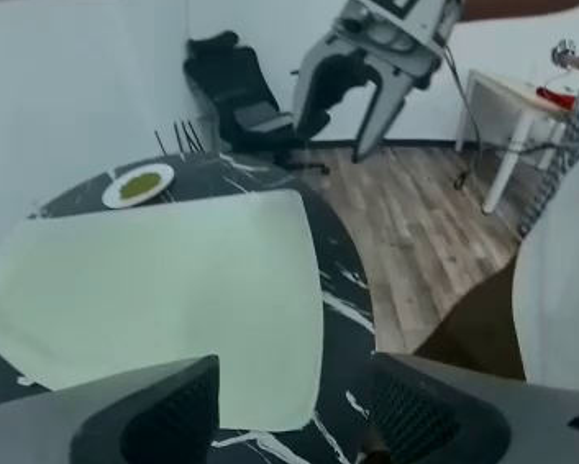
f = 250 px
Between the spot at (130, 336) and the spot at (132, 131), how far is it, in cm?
119.1 cm
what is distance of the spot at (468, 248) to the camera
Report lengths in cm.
115.6 cm
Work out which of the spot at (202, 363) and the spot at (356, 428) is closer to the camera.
the spot at (202, 363)
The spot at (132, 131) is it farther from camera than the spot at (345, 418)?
yes
